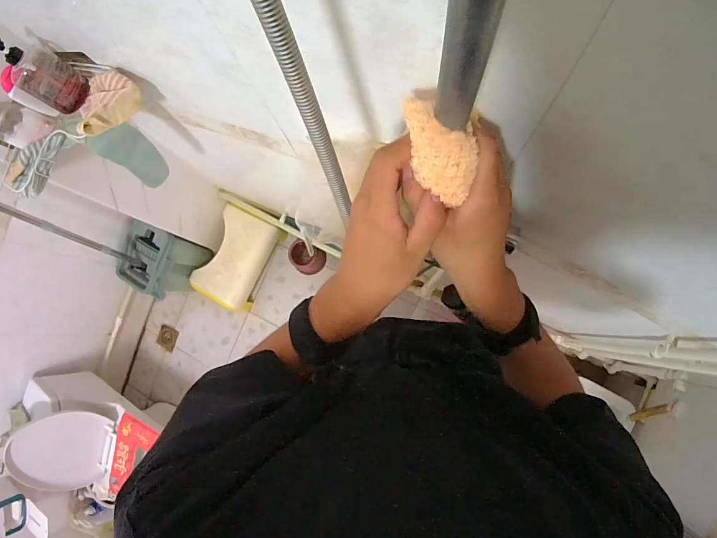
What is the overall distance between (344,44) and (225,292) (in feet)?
4.067

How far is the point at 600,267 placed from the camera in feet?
1.498

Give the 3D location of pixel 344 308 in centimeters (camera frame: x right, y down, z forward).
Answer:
(-1.1, 3.2, 31.0)

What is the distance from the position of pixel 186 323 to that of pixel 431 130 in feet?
5.367

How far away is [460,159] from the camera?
0.242 meters

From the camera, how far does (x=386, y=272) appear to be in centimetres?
28.2

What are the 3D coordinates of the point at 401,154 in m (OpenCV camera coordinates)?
(0.031, -0.081, 0.263)

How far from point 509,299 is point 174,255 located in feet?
4.110

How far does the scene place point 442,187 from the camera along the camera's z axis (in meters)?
0.253

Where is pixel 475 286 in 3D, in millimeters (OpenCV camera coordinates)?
(96, 14, 302)

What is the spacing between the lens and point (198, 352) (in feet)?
5.132

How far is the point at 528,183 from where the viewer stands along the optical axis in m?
0.361

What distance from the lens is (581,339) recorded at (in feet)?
3.436

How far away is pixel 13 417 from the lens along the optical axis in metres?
0.897

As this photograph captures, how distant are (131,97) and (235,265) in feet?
3.219

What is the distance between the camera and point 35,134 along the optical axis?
497 mm
